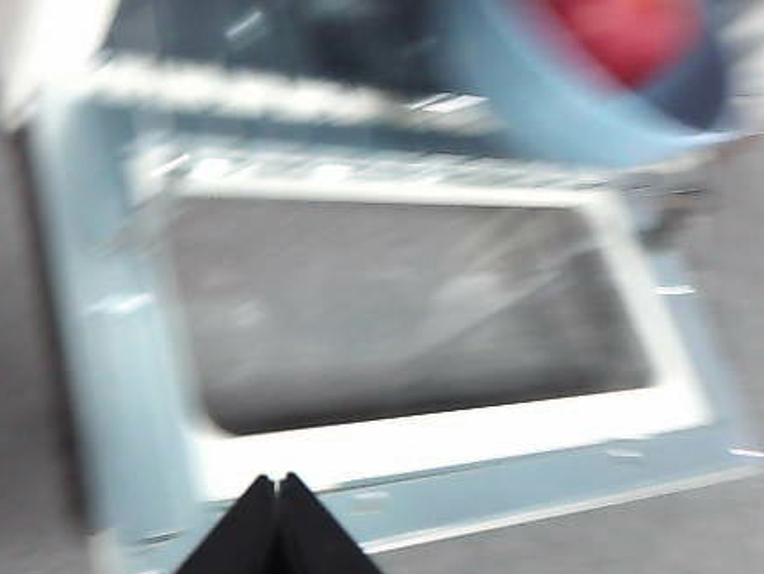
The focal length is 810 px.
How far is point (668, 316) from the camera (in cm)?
38.9
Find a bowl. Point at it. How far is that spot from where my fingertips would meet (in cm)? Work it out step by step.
Where the fingertips would meet: at (284, 494), depth ~ 12.3 cm
Bowl: at (488, 70), depth ~ 32.6 cm
Ahead = object depth - fingertip depth = 32.6 - 12.3 = 20.3 cm
Right of the fingertips ~ 8.4 cm
Down from the fingertips ~ -12.2 cm
Total distance = sqrt(ahead**2 + right**2 + down**2) = sqrt(20.3**2 + 8.4**2 + (-12.2)**2) = 25.1 cm
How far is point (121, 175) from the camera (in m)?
0.28
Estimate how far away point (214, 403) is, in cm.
29.7
